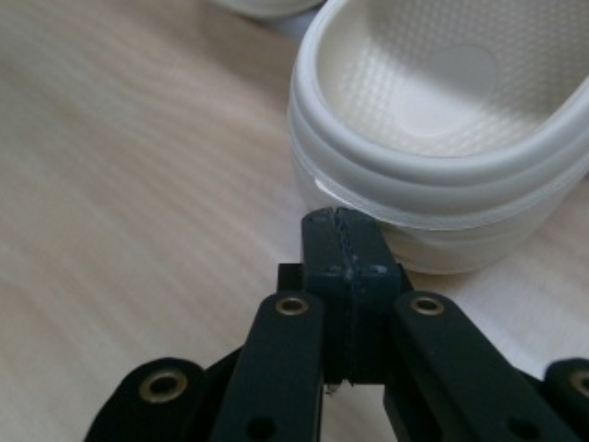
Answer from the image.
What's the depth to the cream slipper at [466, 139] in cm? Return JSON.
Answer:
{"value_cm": 13.4}
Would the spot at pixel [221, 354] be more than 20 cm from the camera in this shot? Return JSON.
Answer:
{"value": false}
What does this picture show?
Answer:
A closed black gripper is in front of an off-white, slipper-like object with a bumpy textured inside, resting on a light wood-grain surface, with part of another pale object at the top edge.
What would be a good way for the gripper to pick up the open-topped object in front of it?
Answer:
Pinch its raised rim
